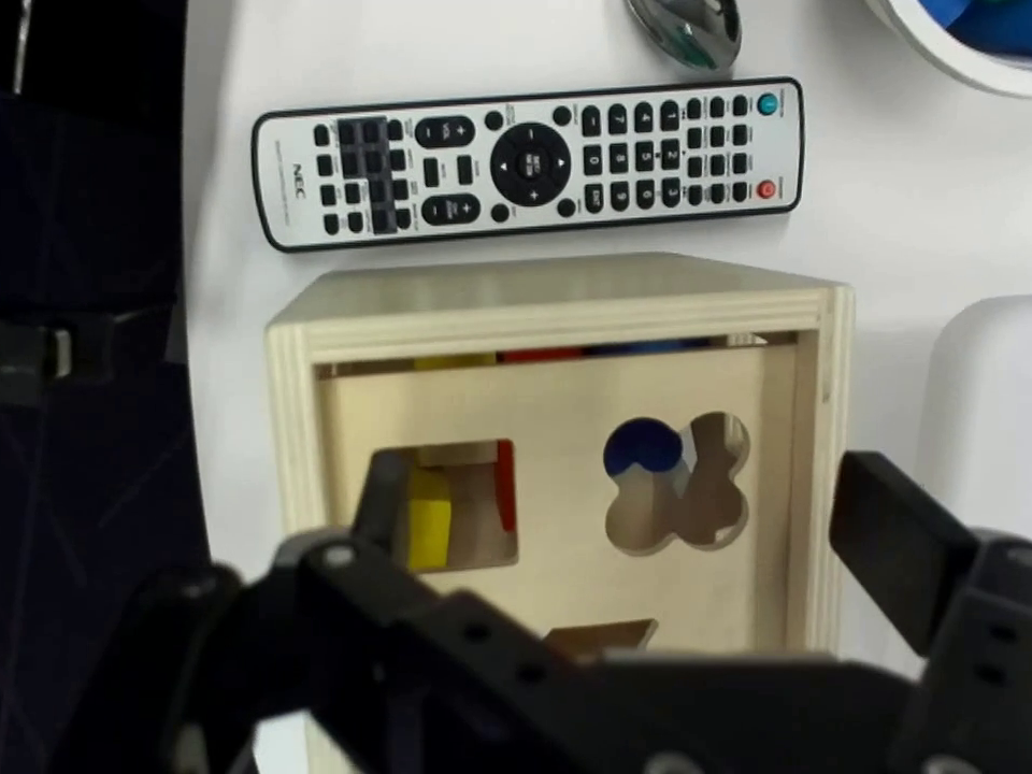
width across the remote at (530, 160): 4.7 centimeters
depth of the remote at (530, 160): 28.2 centimeters
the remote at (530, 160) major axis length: 20.2 centimeters
